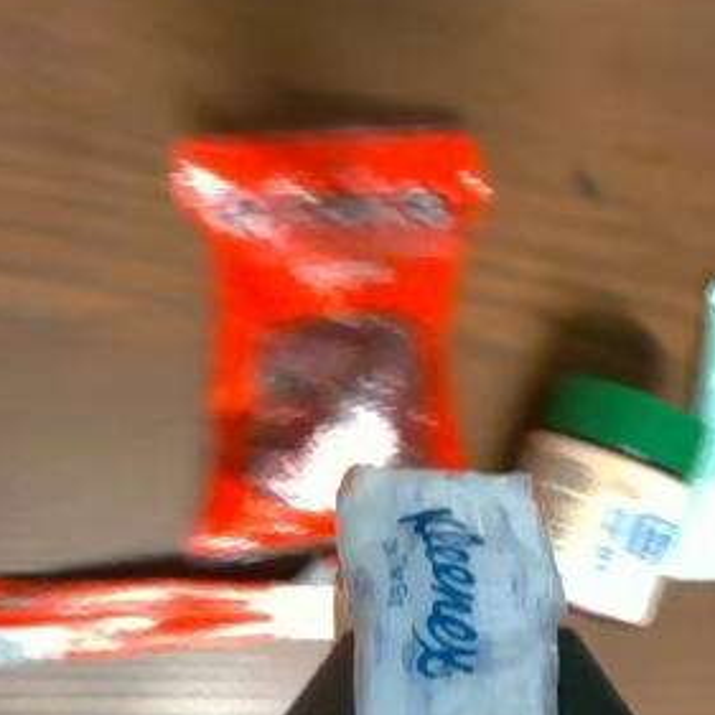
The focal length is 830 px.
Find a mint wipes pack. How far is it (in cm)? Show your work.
Location: (441, 545)
Opposite edges: (357, 657), (555, 653)
Size in the image = sqrt((555 - 357)^2 + (657 - 653)^2) = 198 px
True size ≈ 1.9 cm
Distance = focal length * true size / size in the image = 830 * 1.9 / 198 = 8.0 cm
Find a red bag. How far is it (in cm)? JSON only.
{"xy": [332, 215], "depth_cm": 30.5}
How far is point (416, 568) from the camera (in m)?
0.081
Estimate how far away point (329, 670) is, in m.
0.083
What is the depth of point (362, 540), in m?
0.086
